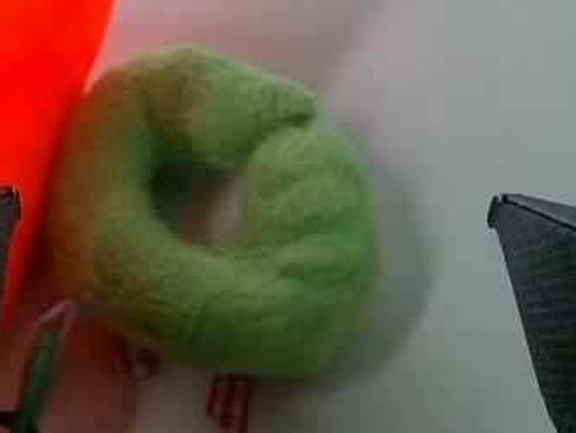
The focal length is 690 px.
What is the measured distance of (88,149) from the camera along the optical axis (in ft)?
0.427

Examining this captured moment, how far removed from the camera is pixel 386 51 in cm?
15.8

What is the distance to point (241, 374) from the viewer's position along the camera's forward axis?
122 mm

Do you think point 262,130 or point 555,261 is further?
point 262,130

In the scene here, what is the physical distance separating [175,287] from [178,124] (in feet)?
0.118

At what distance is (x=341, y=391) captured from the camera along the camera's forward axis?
119 mm

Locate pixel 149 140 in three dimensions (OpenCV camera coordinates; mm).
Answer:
(-28, -15, 136)

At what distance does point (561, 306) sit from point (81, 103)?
95mm

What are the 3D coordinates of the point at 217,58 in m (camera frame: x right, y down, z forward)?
(-0.014, -0.032, 0.138)

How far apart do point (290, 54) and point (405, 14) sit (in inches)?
1.12

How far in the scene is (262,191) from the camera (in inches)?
5.01

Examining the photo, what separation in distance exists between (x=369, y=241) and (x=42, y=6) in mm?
77

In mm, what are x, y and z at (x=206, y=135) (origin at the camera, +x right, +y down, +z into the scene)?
(-16, -16, 135)

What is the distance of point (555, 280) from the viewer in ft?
0.302

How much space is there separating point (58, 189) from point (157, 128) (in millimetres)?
23

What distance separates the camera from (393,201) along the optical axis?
0.446 feet

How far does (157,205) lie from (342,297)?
0.046 m

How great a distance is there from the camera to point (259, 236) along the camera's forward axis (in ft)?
0.408

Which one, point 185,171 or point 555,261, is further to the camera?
point 185,171

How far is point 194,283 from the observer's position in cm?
11.7
